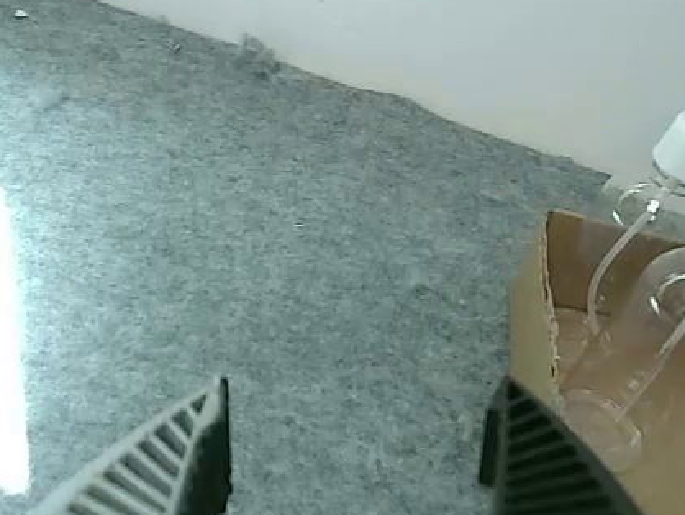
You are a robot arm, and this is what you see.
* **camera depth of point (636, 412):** 13.1 inches
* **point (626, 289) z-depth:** 13.0 inches
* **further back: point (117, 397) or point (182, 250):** point (182, 250)
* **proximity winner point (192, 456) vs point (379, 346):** point (192, 456)
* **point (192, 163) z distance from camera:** 16.1 inches
